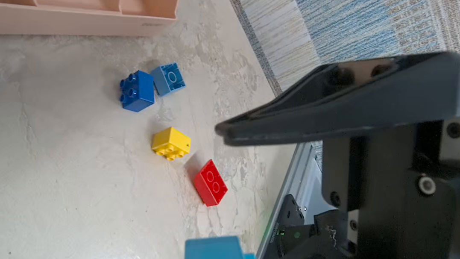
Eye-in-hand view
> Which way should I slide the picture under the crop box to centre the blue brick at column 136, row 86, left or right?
right
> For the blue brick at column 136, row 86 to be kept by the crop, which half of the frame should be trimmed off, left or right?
right
